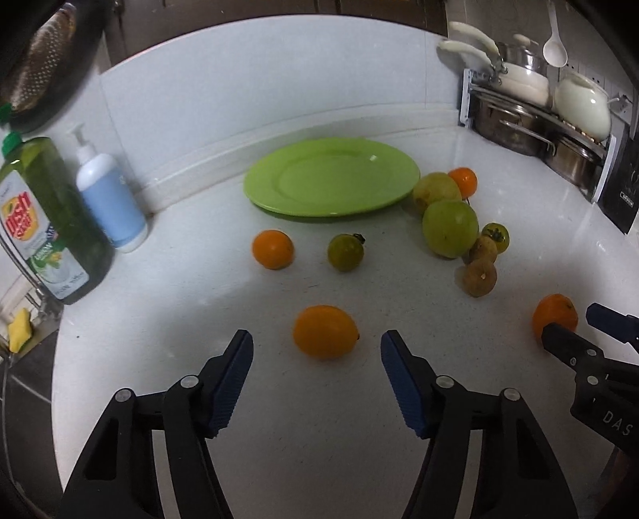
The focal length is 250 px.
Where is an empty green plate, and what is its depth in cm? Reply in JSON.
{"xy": [332, 176], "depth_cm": 29.6}
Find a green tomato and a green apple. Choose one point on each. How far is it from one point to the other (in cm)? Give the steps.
Green tomato: pixel (346, 252), depth ~ 18.1 cm
Green apple: pixel (450, 228), depth ~ 16.4 cm
Gap in the image plane ~ 8.2 cm
Depth gap = 18.1 - 16.4 = 1.7 cm
Distance = sqrt(gap in the image plane**2 + depth gap**2) = sqrt(8.2**2 + 1.7**2) = 8.4 cm
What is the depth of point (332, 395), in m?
0.132
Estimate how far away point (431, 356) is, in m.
0.139
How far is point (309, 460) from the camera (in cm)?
10.6
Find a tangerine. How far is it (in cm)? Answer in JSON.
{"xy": [463, 182], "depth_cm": 22.6}
